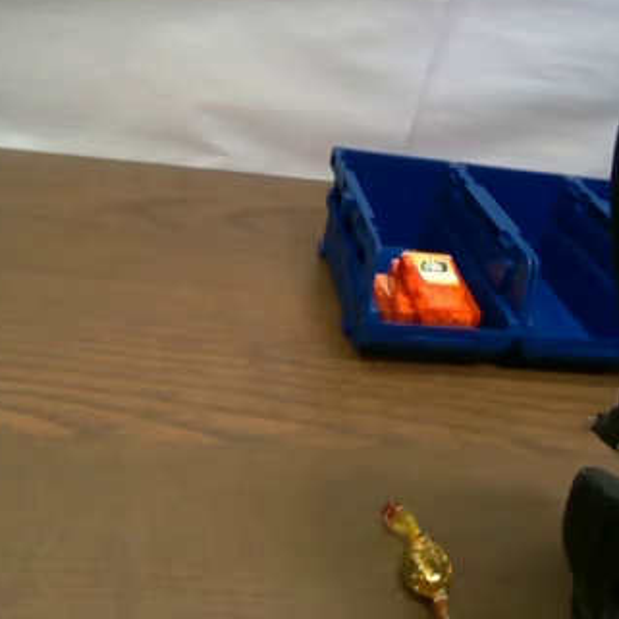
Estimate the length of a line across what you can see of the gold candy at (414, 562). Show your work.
Physical size ~ 2.0 cm
Endpoints: (401, 574), (436, 544)
Apparent size = sqrt((436 - 401)**2 + (574 - 544)**2) = 46 px
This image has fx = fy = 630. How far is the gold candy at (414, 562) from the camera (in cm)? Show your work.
Distance = focal length * physical size / apparent size = 630 * 2.0 / 46 = 27.4 cm
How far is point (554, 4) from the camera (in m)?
0.543
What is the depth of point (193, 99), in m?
0.568
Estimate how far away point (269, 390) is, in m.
0.359
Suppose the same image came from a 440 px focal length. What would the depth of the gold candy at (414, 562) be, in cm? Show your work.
Distance = focal length * physical size / apparent size = 440 * 2.0 / 46 = 19.1 cm
